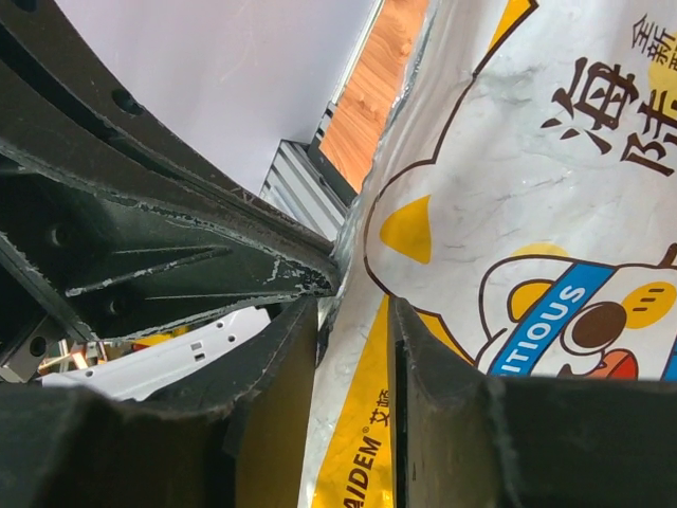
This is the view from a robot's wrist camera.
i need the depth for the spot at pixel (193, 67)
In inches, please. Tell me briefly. The spot at pixel (193, 67) appears at a camera distance of 21.5 inches.
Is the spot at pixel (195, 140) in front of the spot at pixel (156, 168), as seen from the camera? No.
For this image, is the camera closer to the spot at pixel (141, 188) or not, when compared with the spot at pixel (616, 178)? Yes.
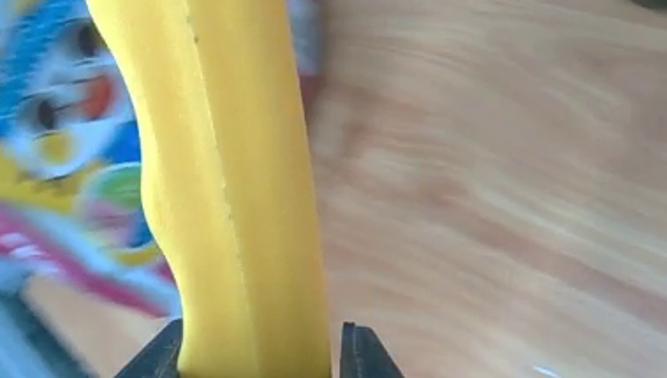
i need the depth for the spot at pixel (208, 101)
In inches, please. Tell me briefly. The spot at pixel (208, 101) appears at a camera distance of 3.8 inches.
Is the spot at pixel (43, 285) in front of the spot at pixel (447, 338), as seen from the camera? No.
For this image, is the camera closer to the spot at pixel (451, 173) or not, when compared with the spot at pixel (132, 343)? Yes.
